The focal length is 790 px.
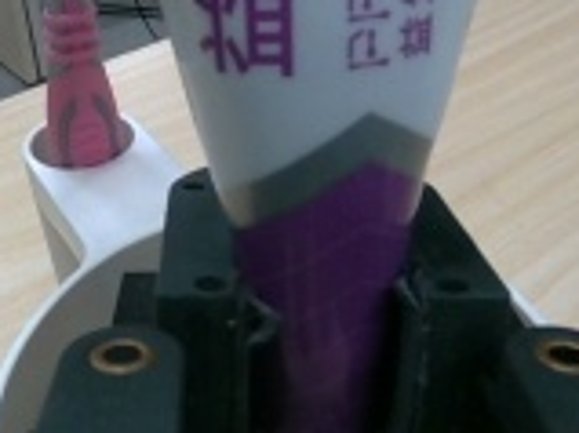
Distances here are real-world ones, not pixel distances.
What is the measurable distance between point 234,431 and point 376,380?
15mm

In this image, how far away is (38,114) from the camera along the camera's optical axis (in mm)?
337

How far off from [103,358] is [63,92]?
2.53 inches

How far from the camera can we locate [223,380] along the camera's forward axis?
0.075 meters

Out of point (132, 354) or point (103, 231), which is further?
point (103, 231)

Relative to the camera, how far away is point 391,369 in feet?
0.267

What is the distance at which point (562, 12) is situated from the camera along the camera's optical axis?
407mm

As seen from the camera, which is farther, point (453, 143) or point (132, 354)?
point (453, 143)

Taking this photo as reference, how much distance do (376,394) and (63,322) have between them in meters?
0.050

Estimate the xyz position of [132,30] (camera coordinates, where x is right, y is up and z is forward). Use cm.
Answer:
(-37.0, 43.9, 182.8)

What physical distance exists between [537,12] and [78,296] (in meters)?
0.354

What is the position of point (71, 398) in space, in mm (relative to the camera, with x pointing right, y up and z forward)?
(-18, -15, 64)

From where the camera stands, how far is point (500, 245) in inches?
10.53

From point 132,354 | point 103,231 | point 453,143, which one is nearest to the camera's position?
point 132,354

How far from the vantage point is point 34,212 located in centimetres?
28.2

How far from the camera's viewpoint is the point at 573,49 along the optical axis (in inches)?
14.83

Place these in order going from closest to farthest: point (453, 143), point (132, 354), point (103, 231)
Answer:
point (132, 354) → point (103, 231) → point (453, 143)

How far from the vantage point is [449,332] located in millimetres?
75

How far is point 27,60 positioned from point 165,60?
137.6cm

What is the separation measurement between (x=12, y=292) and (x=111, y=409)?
0.663 ft

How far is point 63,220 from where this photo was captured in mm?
129

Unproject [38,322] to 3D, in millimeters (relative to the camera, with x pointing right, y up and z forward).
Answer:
(-34, -14, 106)
